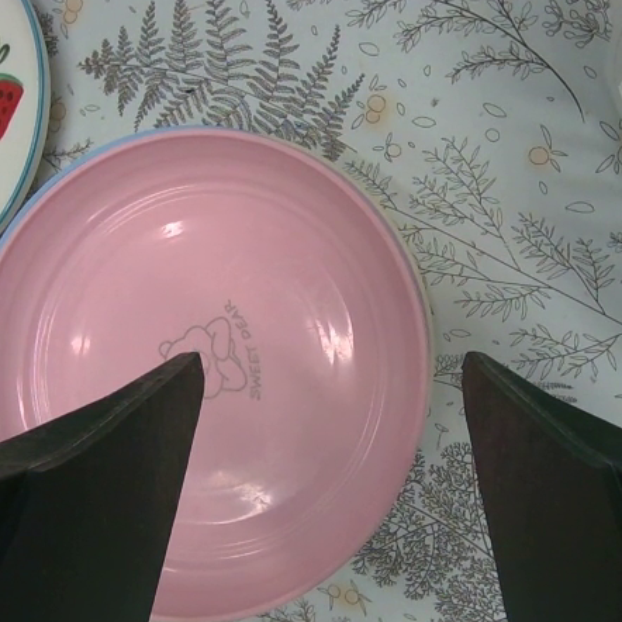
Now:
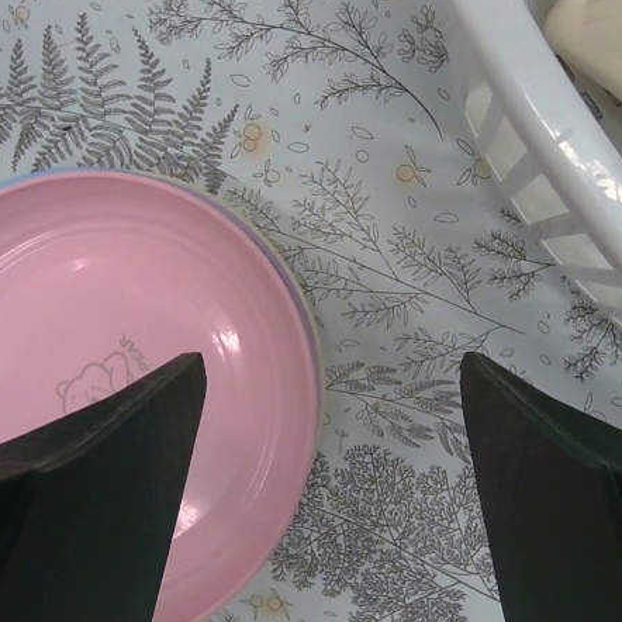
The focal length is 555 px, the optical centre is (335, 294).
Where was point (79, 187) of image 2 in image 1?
[201, 146]
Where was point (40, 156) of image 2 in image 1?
[161, 118]
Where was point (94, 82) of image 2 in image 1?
[221, 45]
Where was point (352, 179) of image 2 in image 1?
[479, 159]
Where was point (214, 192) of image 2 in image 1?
[333, 162]
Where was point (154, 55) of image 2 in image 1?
[282, 20]
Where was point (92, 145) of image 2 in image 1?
[212, 109]
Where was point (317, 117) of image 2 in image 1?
[447, 91]
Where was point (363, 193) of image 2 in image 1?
[490, 174]
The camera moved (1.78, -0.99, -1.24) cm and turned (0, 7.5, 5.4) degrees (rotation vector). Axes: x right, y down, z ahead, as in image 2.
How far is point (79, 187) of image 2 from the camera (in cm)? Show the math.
Same point in image 1: (201, 146)
Lens distortion: small
With the camera's turn undone = (201, 146) rotated by (0, -7.5, -5.4) degrees = (107, 157)
Shift in y = 157 − 187 = -30 px
Pixels from centre = 157 − 294 = -137 px
Depth = (focal length × move down − pixels from centre × move ahead) / shift = (555 × (-0.99) − (-137) × (-1.24)) / (-30) = (-549.45 − 169.88) / (-30) = -719.33 / (-30) = 24.0 cm
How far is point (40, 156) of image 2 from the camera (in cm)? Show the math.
Same point in image 1: (161, 118)
Lens distortion: small
With the camera's turn undone = (161, 118) rotated by (0, -7.5, -5.4) degrees = (60, 130)
Shift in y = 130 − 156 = -26 px
Pixels from centre = 130 − 294 = -164 px
Depth = (focal length × move down − pixels from centre × move ahead) / shift = (555 × (-0.99) − (-164) × (-1.24)) / (-26) = (-549.45 − 203.36) / (-26) = -752.81 / (-26) = 29.0 cm
